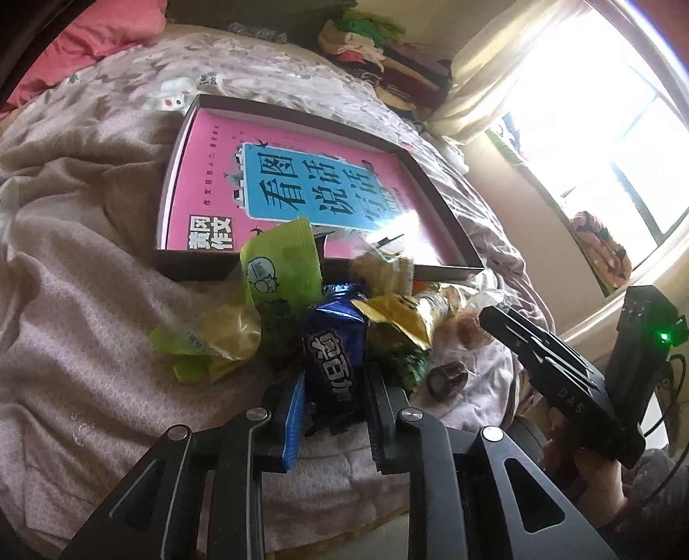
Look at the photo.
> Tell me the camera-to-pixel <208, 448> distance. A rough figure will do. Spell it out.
Sixty-one millimetres.
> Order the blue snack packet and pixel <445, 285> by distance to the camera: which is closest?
The blue snack packet.
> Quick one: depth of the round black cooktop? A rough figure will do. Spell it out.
Round black cooktop not found.
